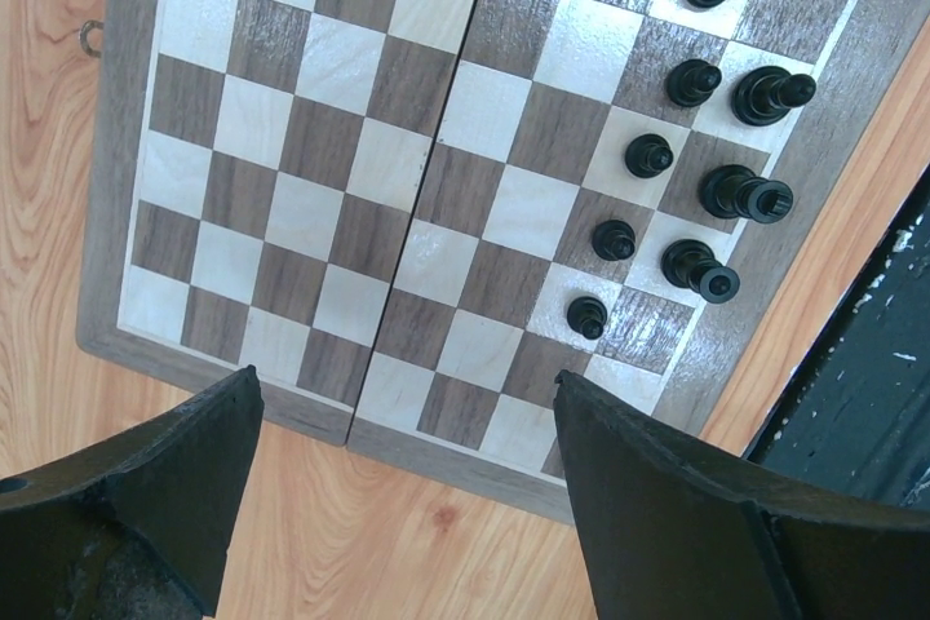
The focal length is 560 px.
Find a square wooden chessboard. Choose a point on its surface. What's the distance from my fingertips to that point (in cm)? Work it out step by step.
Where the fingertips would meet: pixel (407, 380), depth: about 14.9 cm
Square wooden chessboard: pixel (359, 175), depth: about 22.5 cm
Ahead = object depth - fingertip depth = 22.5 - 14.9 = 7.6 cm
Right of the fingertips: about -2.0 cm
Down from the fingertips: about -7.4 cm
Distance = sqrt(ahead^2 + right^2 + down^2) = sqrt(7.6^2 + (-2.0)^2 + (-7.4)^2) = 10.8 cm
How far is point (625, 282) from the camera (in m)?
0.221
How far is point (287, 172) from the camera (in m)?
0.230
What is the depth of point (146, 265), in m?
0.253
